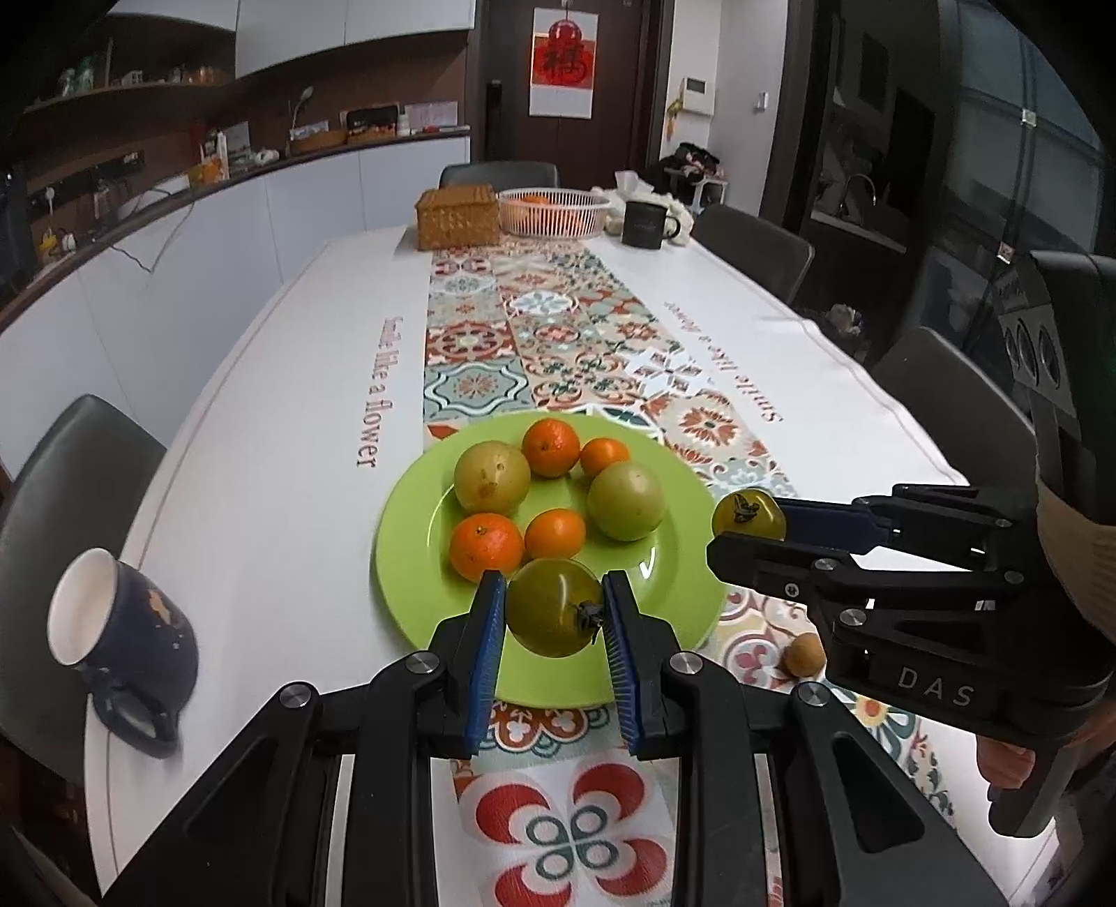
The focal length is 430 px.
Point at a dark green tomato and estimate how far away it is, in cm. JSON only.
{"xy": [554, 604], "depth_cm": 11.0}
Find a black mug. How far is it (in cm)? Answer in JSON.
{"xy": [646, 224], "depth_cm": 73.6}
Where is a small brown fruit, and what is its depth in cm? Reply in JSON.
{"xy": [805, 654], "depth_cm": 19.9}
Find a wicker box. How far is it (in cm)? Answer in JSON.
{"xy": [457, 218], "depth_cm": 68.1}
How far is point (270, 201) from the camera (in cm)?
124.4
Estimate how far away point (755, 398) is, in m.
0.410
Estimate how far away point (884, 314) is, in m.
1.900
